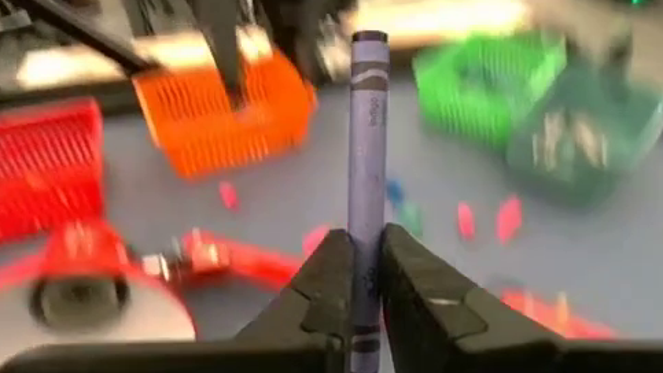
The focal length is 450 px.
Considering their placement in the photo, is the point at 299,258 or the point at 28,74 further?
the point at 28,74

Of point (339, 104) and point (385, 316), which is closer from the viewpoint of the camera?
point (385, 316)

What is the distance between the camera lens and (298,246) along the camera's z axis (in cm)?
36.0

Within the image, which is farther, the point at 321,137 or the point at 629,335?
the point at 321,137

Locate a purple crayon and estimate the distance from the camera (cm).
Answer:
(364, 198), 9.8 cm

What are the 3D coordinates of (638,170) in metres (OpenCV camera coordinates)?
(0.293, -0.015, 0.427)

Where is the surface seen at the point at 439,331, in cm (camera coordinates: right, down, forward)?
(1.5, 2.1, 6.4)

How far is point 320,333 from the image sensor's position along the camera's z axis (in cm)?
6.1

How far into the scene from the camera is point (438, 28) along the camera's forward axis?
0.655 metres

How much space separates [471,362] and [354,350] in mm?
50

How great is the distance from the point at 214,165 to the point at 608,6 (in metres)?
3.295

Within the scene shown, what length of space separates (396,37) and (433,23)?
8.5cm

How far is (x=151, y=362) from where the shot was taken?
35 millimetres

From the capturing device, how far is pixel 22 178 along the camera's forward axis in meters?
0.413

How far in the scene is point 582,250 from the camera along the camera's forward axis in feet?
1.176

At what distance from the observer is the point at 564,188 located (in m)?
0.388

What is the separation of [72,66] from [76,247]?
1.277 feet

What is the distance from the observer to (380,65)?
95mm
